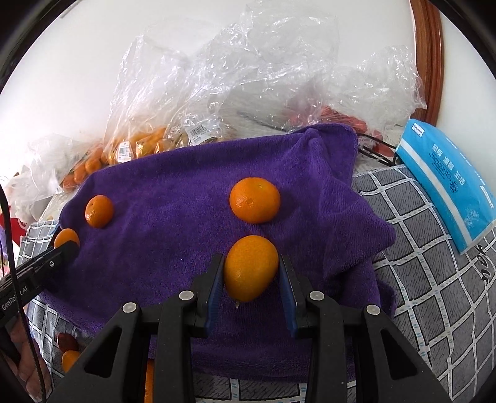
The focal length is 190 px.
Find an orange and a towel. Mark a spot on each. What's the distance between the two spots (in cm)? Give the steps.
Orange: at (254, 197), depth ≈ 14.3 cm
Towel: at (174, 217), depth ≈ 17.7 cm
Difference across the image ≈ 7.9 cm
Depth difference = 17.7 − 14.3 = 3.4 cm
Total distance = √(difference across the image² + depth difference²) = √(7.9² + 3.4²) = 8.6 cm
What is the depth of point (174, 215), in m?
0.18
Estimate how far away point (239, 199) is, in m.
0.15
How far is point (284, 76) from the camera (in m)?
0.17
